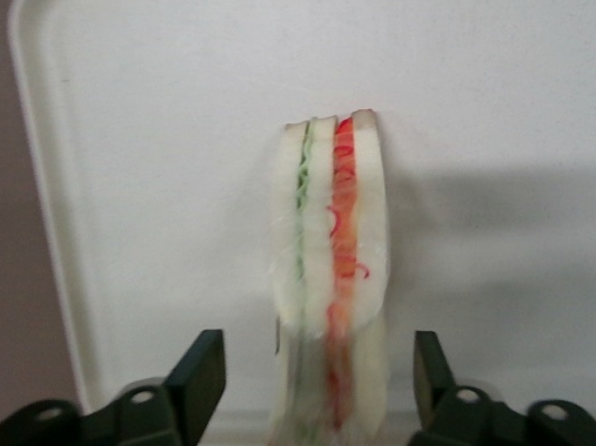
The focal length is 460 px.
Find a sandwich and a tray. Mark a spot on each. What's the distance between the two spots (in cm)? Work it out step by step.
Sandwich: at (329, 276), depth ≈ 17.8 cm
Tray: at (589, 65), depth ≈ 21.9 cm
Offset in the image plane ≈ 15.6 cm
Depth offset = 21.9 - 17.8 = 4.1 cm
Distance = √(offset in the image plane² + depth offset²) = √(15.6² + 4.1²) = 16.1 cm
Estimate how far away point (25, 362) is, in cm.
27.5
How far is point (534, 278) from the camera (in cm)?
24.2
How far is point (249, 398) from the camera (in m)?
0.267
